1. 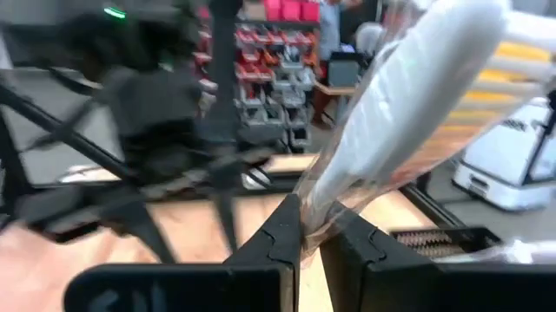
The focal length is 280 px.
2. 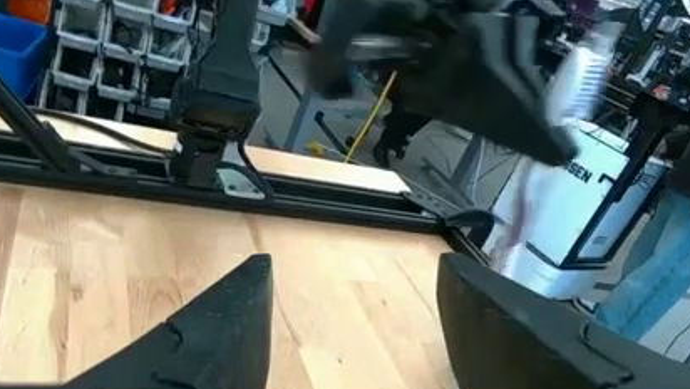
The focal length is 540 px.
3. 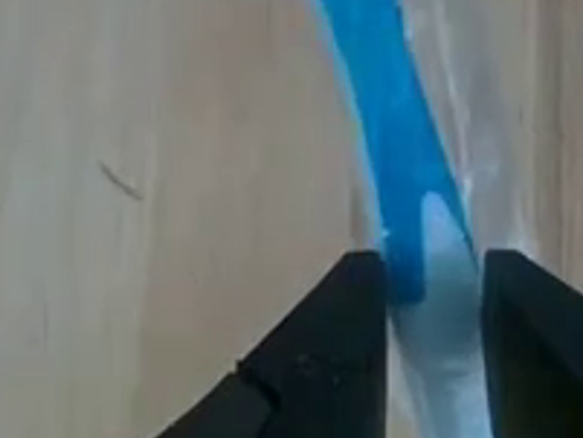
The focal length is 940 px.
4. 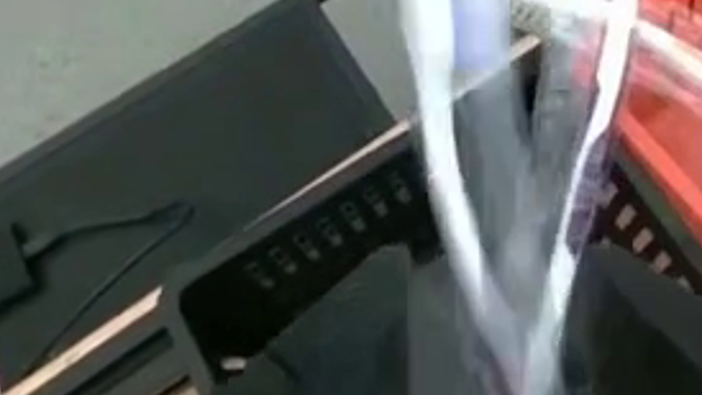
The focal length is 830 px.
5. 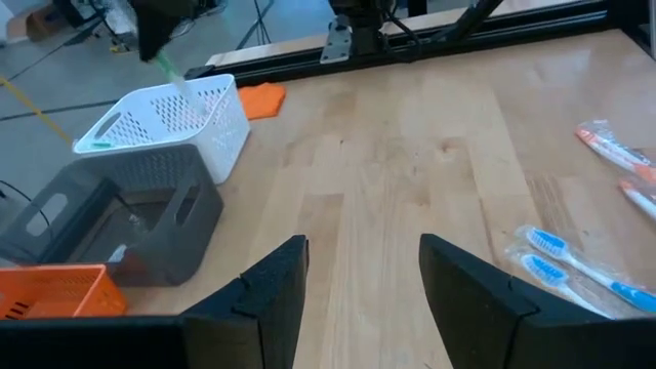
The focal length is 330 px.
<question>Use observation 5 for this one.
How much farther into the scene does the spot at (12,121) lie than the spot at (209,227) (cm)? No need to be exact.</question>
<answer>283 centimetres</answer>
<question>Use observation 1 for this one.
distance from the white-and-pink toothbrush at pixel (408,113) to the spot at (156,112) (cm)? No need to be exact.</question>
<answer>15 centimetres</answer>
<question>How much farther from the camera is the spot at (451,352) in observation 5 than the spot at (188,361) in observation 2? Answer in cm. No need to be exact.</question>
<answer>2 centimetres</answer>
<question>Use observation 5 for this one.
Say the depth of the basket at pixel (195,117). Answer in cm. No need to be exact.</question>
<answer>52 centimetres</answer>
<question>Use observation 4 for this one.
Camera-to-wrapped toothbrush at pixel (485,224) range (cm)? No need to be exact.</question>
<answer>18 centimetres</answer>
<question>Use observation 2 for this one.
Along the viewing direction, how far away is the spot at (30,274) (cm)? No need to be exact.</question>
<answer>42 centimetres</answer>
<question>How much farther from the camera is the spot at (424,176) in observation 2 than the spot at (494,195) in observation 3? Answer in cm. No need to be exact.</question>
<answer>325 centimetres</answer>
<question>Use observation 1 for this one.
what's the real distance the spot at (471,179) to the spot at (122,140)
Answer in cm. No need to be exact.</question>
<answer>264 centimetres</answer>
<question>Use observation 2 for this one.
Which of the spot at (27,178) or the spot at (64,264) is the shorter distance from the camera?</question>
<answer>The spot at (64,264)</answer>
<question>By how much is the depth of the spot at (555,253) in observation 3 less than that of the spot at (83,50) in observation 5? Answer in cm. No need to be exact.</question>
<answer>413 centimetres</answer>
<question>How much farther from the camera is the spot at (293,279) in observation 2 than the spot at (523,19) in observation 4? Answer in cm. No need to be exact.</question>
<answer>38 centimetres</answer>
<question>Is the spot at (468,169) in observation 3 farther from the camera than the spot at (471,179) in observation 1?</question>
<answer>No</answer>
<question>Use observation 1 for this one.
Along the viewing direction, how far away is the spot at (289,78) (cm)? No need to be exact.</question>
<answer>209 centimetres</answer>
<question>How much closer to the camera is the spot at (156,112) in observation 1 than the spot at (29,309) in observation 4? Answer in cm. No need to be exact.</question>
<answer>49 centimetres</answer>
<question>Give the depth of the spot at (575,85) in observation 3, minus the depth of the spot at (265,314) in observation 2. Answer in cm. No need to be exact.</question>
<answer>15 centimetres</answer>
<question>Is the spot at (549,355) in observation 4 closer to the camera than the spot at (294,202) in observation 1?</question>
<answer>No</answer>
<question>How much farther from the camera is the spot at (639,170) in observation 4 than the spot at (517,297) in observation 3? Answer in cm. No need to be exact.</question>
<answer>9 centimetres</answer>
